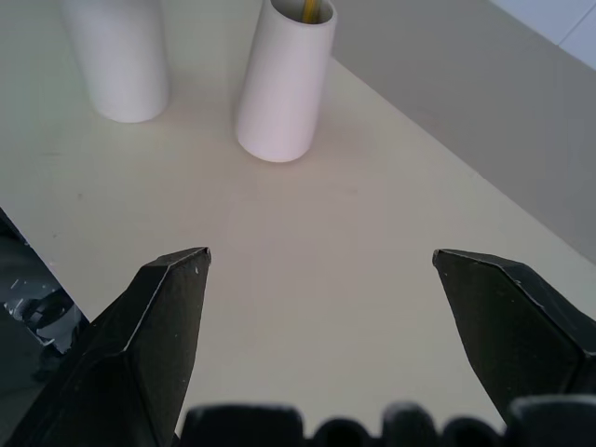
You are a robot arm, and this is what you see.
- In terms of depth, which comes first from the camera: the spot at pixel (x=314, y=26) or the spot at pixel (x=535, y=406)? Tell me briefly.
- The spot at pixel (x=535, y=406), by the look of it.
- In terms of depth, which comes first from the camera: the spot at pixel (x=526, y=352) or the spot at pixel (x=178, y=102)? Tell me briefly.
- The spot at pixel (x=526, y=352), by the look of it.
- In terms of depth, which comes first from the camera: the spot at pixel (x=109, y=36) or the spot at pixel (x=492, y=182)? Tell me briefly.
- The spot at pixel (x=109, y=36), by the look of it.
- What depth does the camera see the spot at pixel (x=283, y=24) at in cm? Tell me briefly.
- Close to 26.1 cm.
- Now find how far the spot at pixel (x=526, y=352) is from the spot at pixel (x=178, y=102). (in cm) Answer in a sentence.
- My estimate is 38.9 cm.
